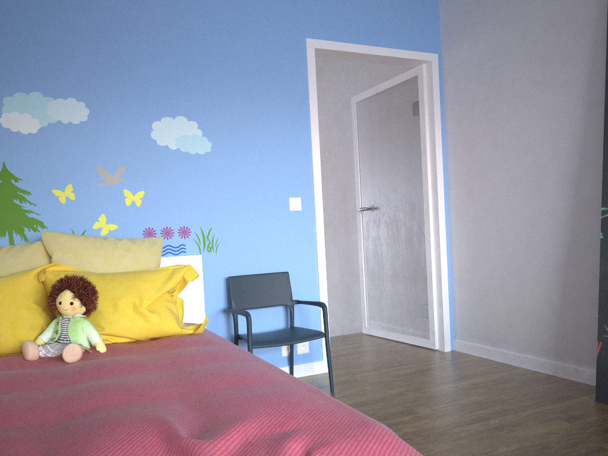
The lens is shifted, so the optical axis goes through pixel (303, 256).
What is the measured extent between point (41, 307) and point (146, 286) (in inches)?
16.5

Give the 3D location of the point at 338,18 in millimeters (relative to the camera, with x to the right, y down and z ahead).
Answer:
(222, -1551, 3414)

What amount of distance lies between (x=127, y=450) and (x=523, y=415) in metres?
1.95

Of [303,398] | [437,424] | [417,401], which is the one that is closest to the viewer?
[303,398]

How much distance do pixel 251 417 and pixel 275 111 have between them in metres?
2.40

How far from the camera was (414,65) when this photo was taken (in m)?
3.79

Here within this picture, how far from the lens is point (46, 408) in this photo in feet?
4.50

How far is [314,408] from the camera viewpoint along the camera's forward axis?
129cm

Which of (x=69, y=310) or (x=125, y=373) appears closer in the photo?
(x=125, y=373)

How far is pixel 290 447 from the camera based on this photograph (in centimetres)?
108

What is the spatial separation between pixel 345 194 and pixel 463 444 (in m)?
3.33

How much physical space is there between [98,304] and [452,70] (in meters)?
2.84

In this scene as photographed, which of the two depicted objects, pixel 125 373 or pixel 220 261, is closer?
pixel 125 373

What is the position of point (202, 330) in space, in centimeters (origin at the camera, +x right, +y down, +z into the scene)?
(-46, 34, 240)

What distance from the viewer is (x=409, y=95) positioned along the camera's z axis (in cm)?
393

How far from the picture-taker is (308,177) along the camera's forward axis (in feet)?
10.9

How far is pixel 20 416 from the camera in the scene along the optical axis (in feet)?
4.30

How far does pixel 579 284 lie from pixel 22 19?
3231 millimetres

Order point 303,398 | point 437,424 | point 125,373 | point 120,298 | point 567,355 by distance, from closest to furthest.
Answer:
1. point 303,398
2. point 125,373
3. point 120,298
4. point 437,424
5. point 567,355

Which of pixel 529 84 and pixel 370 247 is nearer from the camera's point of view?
pixel 529 84

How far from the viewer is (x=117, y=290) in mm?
2207

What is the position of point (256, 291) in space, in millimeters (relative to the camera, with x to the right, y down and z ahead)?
(-280, 204, 3124)

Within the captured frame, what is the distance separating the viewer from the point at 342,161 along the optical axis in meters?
5.16
